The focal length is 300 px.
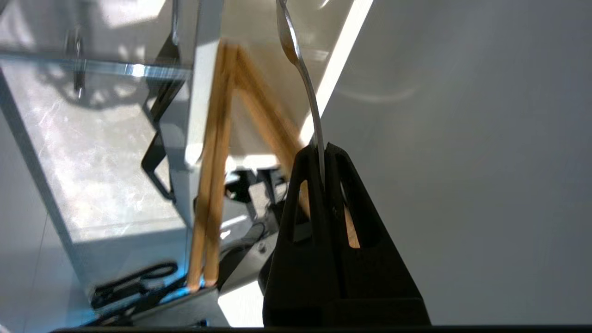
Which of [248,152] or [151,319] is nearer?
[248,152]

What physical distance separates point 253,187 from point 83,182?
527 millimetres

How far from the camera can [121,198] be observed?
1.018 meters

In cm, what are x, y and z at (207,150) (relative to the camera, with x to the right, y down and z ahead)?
(-5.2, -1.2, 17.9)

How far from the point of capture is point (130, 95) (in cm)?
77.2

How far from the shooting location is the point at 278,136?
7.93 inches

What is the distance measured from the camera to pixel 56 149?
0.810m

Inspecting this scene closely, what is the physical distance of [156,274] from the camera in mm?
1416

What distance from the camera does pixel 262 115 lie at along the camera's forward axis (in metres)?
0.208

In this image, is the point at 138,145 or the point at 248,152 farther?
the point at 138,145

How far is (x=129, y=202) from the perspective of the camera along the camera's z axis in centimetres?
104.6

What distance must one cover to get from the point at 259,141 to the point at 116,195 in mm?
983

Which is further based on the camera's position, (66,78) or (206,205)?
(66,78)

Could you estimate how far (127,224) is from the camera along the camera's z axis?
112.1 cm

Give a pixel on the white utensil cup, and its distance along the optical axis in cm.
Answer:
[203, 92], 15.1 cm

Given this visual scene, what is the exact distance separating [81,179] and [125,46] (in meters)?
0.460

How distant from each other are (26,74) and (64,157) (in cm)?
24.9

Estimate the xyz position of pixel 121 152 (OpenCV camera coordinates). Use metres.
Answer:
(-0.511, -0.053, 0.887)

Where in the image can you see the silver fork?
(298, 64)
